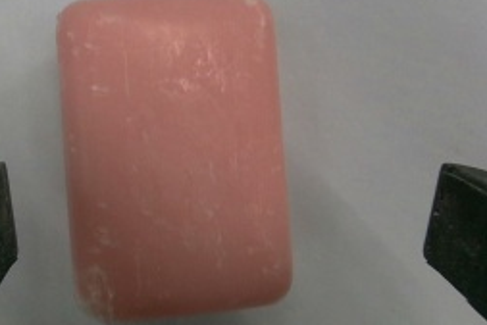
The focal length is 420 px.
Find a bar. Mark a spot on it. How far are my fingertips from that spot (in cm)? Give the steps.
Where the fingertips would meet: pixel (219, 179), depth ≈ 11.2 cm
Bar: pixel (174, 150), depth ≈ 9.3 cm
Ahead = object depth − fingertip depth = 9.3 − 11.2 = -1.9 cm
Right of the fingertips ≈ -1.1 cm
Down from the fingertips ≈ -0.8 cm
Straight-line distance = √(ahead² + right² + down²) = √((-1.9)² + (-1.1)² + (-0.8)²) = 2.3 cm
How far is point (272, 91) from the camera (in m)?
0.097
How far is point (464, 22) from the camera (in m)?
0.131
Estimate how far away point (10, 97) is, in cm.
11.9
